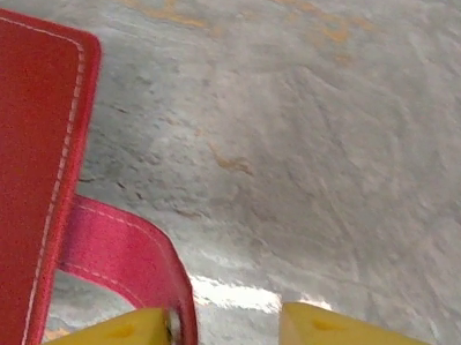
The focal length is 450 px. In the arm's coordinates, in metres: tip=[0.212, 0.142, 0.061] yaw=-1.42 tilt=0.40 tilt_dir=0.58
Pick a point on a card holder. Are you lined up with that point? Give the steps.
Card holder: pixel (13, 222)
Where the gripper would land: (249, 255)
Error right in the picture: about -0.057 m
Error up in the picture: about 0.018 m
Picture right, in the arm's axes = (cos(yaw), sin(yaw)) = (cos(-1.42), sin(-1.42)) = (0.150, -0.989)
Picture up, in the arm's axes = (-sin(yaw), cos(yaw)) = (0.989, 0.150)
Move = error right * picture right + error up * picture up = -0.057 * (0.150, -0.989) + 0.018 * (0.989, 0.150) = (0.009, 0.059) m
New position = tip + move = (0.212, 0.142) + (0.009, 0.059) = (0.221, 0.201) m
Distance to move = sqrt(0.009^2 + 0.059^2) = 0.060 m
Lined up (within 0.02 m)? 0.060 >= 0.02, so no
